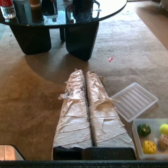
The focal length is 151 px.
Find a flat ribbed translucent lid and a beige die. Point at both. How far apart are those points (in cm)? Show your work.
Flat ribbed translucent lid: pixel (135, 101), depth ≈ 95.5 cm
Beige die: pixel (165, 140), depth ≈ 73.0 cm
Difference across the image ≈ 17.9 cm
Depth difference = 95.5 − 73.0 = 22.5 cm
Total distance = √(difference across the image² + depth difference²) = √(17.9² + 22.5²) = 28.8 cm
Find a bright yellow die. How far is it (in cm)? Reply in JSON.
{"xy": [149, 147], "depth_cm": 71.4}
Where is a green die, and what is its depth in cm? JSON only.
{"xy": [143, 129], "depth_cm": 77.3}
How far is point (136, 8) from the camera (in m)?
2.003
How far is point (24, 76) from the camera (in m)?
1.144
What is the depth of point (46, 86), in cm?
107.2
